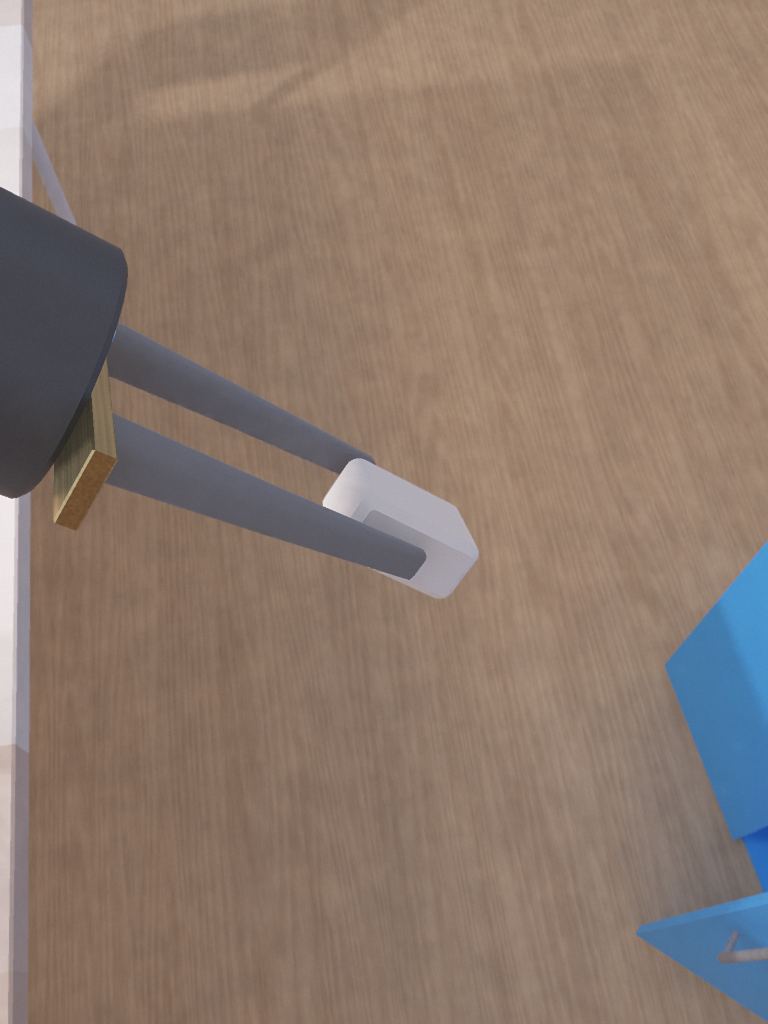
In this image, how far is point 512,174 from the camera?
2055 mm

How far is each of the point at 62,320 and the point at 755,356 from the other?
1.816m

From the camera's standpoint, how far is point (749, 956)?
944 mm

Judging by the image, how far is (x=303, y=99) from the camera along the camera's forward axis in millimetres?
2165

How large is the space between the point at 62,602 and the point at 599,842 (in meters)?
0.956

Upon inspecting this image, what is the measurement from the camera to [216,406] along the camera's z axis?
0.303m

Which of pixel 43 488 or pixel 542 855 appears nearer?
pixel 542 855

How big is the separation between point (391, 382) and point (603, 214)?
61.5cm

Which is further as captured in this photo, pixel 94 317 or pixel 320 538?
pixel 320 538

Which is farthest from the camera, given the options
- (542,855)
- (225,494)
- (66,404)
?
(542,855)

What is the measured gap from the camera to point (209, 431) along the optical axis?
1.770 metres

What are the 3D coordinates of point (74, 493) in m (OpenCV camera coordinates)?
(-0.069, -0.004, 0.211)

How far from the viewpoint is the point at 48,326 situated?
0.720 feet

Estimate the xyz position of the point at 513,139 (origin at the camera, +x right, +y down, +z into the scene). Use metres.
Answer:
(0.286, -0.822, 2.103)

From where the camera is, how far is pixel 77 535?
5.500ft

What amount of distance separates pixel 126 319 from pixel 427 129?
801 millimetres

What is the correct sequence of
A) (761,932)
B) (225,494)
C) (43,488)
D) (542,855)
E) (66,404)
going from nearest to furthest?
(66,404), (225,494), (761,932), (542,855), (43,488)

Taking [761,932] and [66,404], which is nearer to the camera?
[66,404]

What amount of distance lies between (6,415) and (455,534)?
0.137m

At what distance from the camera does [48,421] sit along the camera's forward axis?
225 millimetres

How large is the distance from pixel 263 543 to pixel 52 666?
402mm

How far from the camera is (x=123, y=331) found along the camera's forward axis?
0.942 ft

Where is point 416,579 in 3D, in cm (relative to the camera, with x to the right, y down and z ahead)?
(1.0, 2.1, 29.8)
